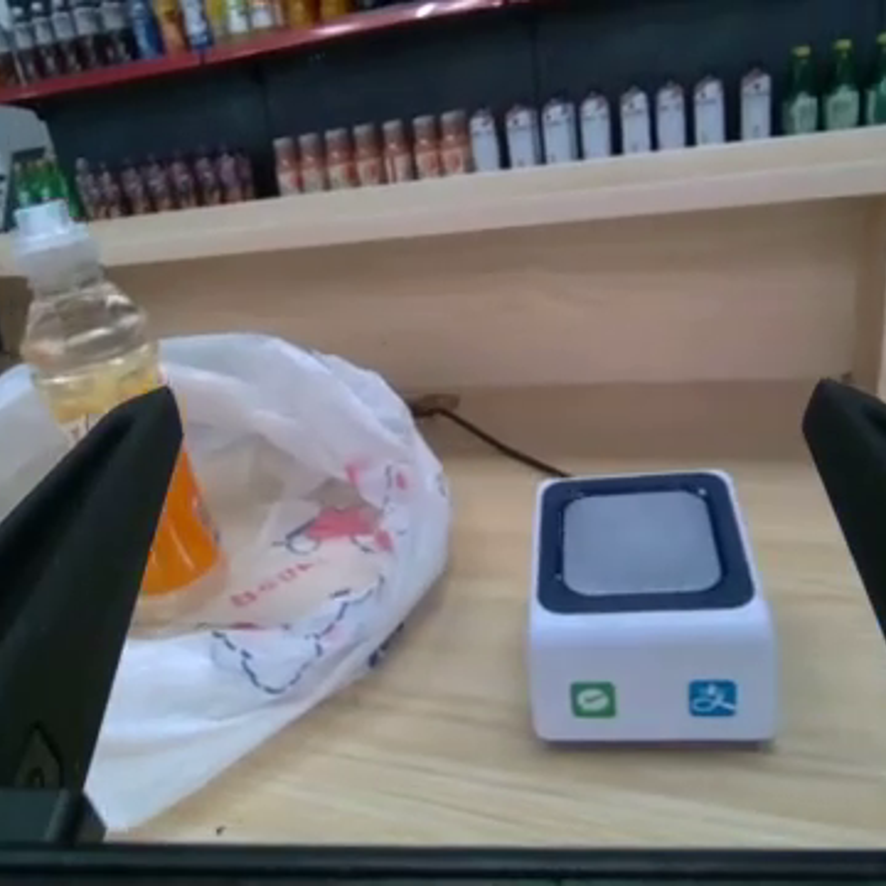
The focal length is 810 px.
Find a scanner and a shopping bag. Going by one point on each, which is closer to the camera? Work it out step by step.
Scanner: at (641, 604), depth ~ 32.4 cm
Shopping bag: at (271, 579), depth ~ 48.4 cm
Depths: 32.4 < 48.4
Closer: scanner
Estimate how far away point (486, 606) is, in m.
0.430
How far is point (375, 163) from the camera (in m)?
2.017
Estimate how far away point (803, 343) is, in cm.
59.9
